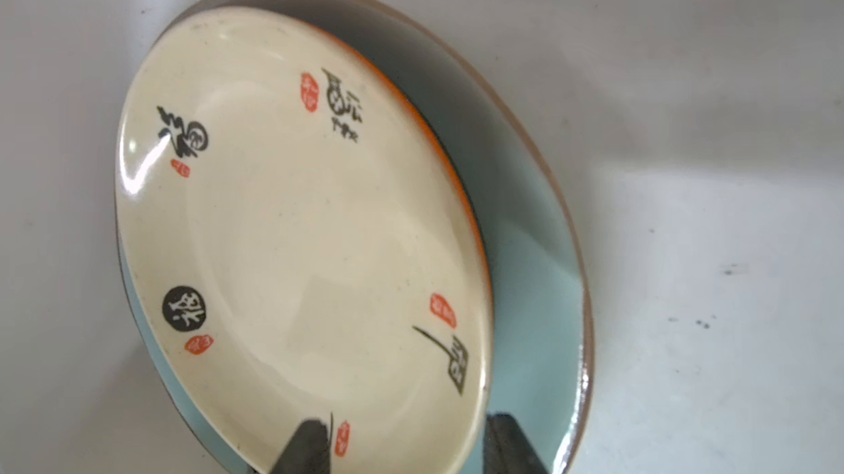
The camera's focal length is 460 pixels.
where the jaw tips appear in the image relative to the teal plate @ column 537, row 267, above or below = below
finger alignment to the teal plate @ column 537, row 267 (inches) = 1.3 right; 0.6 up
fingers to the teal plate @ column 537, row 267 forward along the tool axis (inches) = 1.3
